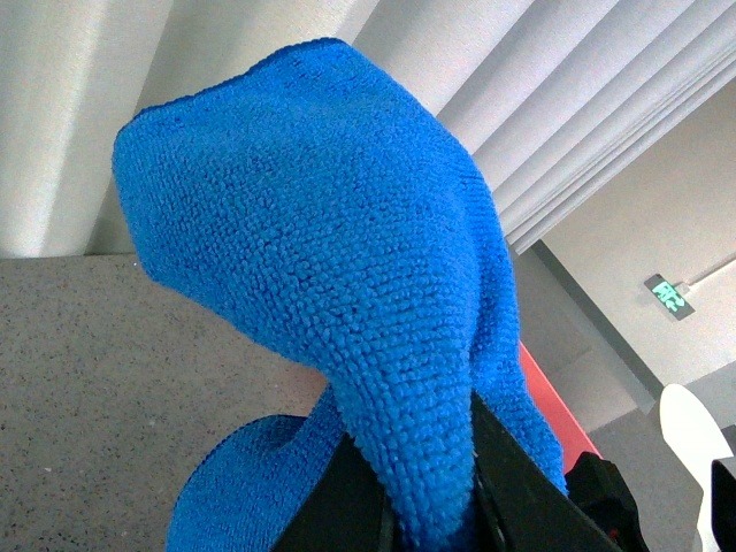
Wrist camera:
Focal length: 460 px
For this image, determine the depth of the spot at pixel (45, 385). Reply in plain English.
The spot at pixel (45, 385) is at a depth of 344 mm.
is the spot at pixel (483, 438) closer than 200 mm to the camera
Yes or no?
yes
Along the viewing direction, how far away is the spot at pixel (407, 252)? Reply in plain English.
The distance between the lens and the spot at pixel (407, 252) is 81 mm.
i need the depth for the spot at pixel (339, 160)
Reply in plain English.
From where the picture was taken, the spot at pixel (339, 160) is about 97 mm away.
